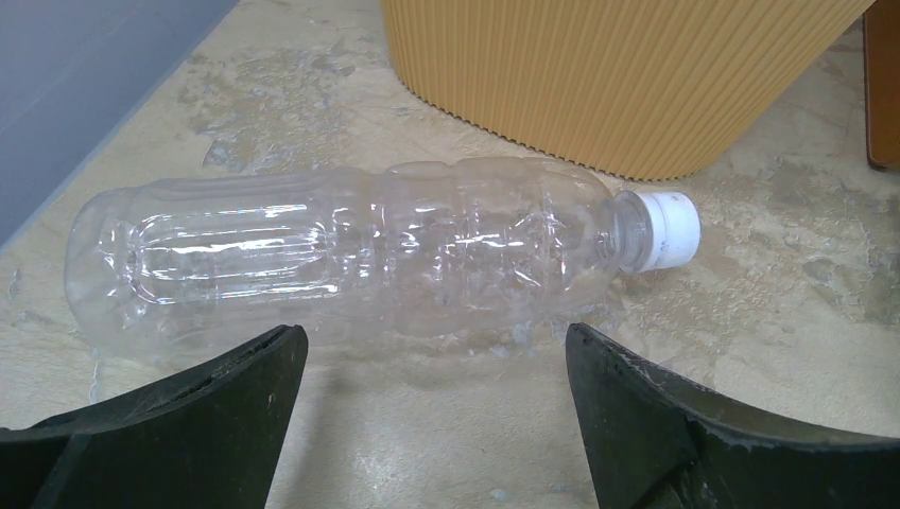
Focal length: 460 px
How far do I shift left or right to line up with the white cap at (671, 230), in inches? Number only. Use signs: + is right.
+3.4
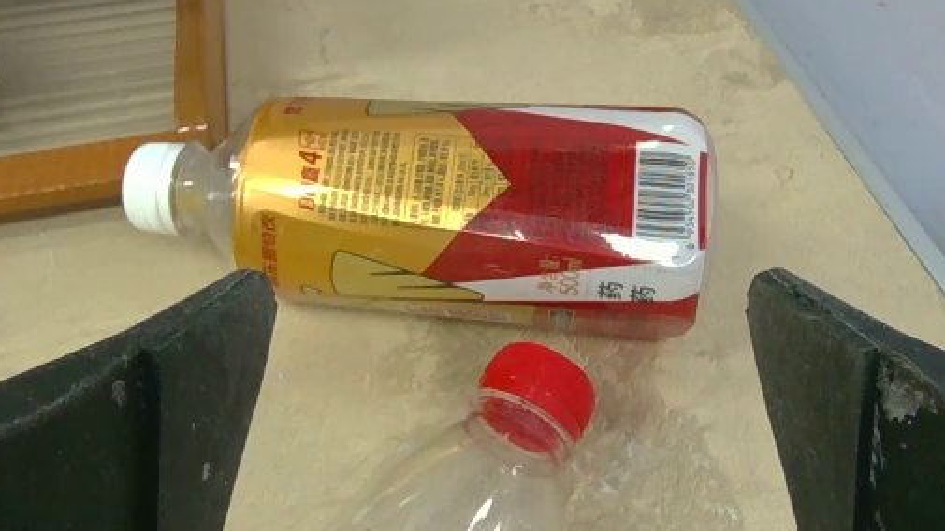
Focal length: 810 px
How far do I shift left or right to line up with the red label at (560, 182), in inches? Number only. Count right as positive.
+0.5
